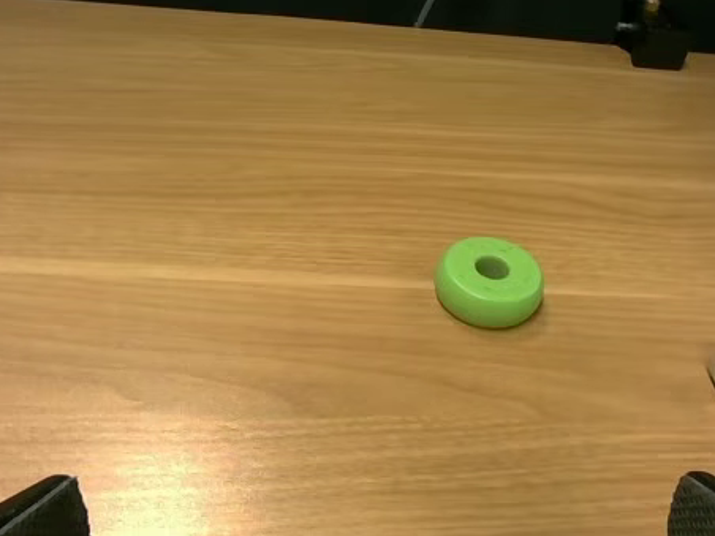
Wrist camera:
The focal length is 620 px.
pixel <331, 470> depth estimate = 231 mm
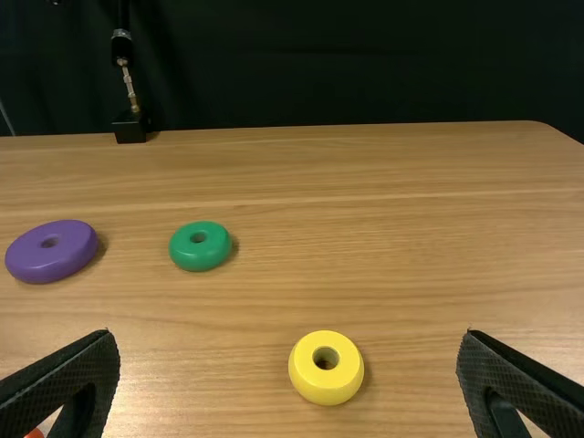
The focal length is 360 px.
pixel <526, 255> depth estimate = 332 mm
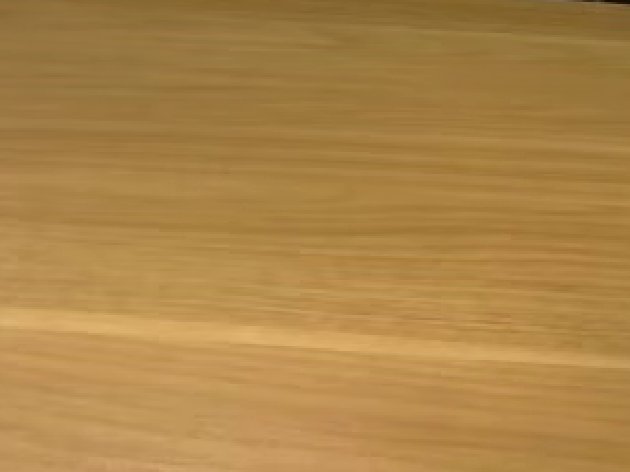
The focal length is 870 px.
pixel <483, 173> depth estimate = 405 mm
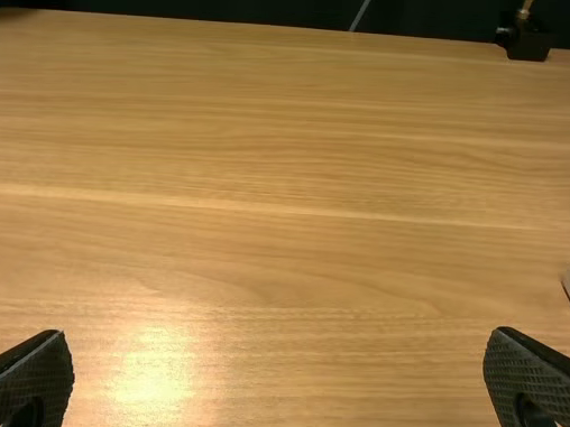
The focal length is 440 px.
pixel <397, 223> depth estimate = 311 mm
